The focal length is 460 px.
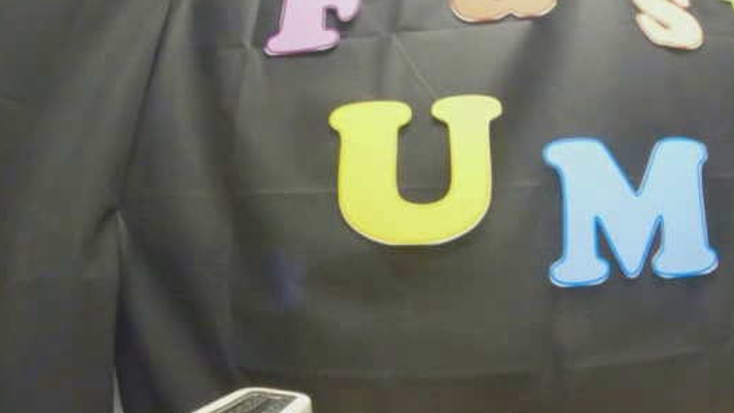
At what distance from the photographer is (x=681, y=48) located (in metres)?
0.814

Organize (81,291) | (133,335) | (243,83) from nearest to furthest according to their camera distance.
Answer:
(81,291)
(133,335)
(243,83)

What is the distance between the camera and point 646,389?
0.698m

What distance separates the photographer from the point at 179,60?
105.6cm

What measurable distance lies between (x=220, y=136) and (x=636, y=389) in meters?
1.110

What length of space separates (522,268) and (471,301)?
0.122 meters

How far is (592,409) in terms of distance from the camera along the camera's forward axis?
2.366 feet

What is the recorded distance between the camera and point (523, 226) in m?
0.827

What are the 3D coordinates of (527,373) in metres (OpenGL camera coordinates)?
(0.308, -0.369, -0.772)

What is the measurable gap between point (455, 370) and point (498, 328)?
0.415 feet

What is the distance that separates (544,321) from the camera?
0.786m

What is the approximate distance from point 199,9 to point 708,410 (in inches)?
67.99

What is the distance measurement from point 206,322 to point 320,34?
811mm

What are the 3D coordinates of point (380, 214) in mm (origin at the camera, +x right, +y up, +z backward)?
(27, -19, -881)

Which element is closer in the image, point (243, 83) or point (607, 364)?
point (607, 364)

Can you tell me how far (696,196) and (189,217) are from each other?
111.2 cm

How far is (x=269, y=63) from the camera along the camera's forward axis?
1025mm

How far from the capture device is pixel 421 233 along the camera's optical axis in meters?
0.858

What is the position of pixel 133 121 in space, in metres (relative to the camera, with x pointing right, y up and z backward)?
(-0.598, 0.245, -1.010)

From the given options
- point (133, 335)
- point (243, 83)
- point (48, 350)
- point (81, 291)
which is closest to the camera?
point (48, 350)

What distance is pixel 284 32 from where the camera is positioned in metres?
1.044

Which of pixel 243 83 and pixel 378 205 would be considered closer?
pixel 378 205

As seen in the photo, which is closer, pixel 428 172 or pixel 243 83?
pixel 428 172
